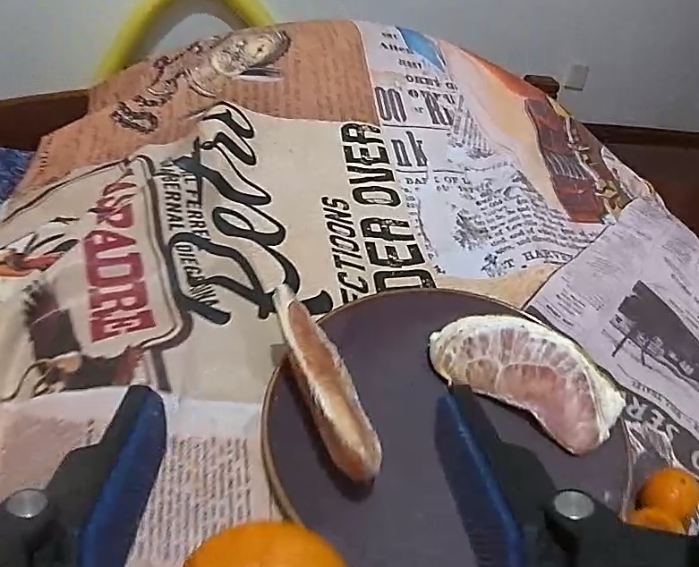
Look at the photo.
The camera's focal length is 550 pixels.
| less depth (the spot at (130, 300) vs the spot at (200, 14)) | The spot at (130, 300) |
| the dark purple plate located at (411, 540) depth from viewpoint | 23.1 cm |
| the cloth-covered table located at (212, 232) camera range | 39.5 cm |
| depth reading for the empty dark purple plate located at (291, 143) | Not in the image |
